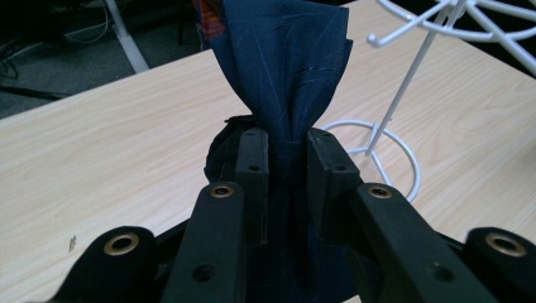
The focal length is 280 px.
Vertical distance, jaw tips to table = 188 mm
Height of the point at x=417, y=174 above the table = 0 mm
